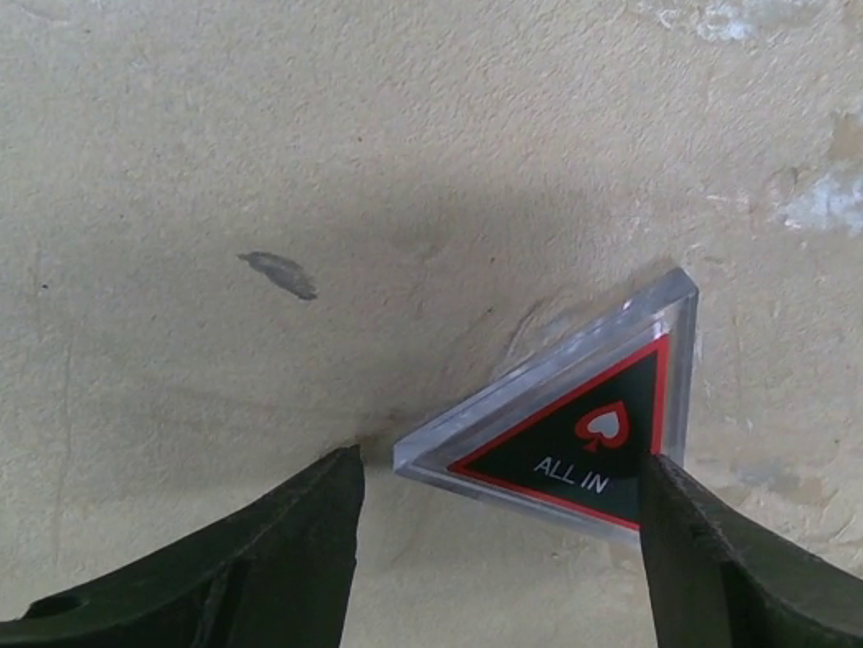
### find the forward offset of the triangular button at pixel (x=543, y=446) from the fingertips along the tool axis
Approx. 0.5 centimetres.

